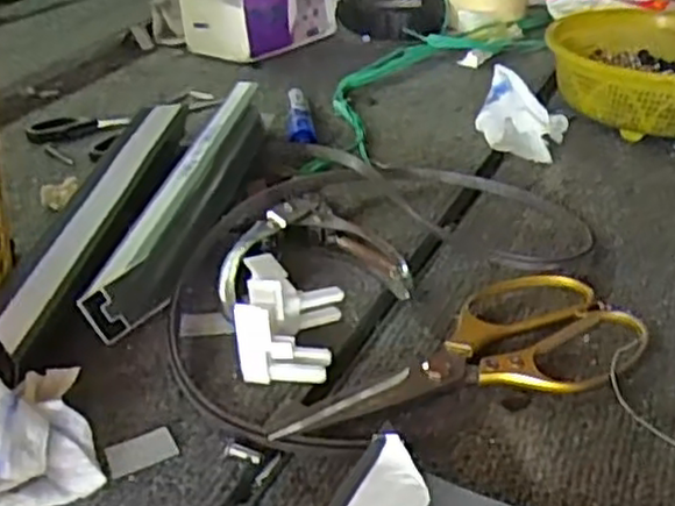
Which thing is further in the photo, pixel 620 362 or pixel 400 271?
pixel 400 271

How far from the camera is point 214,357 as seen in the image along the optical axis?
0.411m

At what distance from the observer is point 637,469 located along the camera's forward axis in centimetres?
34.0

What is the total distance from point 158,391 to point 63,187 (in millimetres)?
225

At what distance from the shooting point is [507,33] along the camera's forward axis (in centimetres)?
88.7

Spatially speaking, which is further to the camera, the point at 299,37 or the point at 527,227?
the point at 299,37

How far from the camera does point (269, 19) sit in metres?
0.817

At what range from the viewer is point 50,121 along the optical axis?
67.6cm

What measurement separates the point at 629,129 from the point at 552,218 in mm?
156

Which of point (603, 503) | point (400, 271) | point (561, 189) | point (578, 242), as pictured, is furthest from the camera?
point (561, 189)

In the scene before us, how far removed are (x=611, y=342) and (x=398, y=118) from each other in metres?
0.328

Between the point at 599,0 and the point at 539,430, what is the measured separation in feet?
2.070

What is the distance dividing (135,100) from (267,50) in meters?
0.152

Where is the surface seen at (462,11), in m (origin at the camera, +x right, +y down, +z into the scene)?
(0.143, -0.276, 0.923)

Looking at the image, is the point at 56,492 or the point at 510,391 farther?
the point at 510,391

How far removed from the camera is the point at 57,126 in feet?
2.196

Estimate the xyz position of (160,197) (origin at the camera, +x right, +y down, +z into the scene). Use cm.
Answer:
(-10.6, -3.4, 50.0)

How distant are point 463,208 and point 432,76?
0.278 m

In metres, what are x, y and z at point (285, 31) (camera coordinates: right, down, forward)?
(-0.053, -0.227, 0.844)

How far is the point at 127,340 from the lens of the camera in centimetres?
42.3

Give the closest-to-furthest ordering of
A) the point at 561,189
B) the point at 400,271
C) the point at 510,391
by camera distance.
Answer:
1. the point at 510,391
2. the point at 400,271
3. the point at 561,189

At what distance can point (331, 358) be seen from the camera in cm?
39.9

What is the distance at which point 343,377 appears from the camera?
0.391 metres
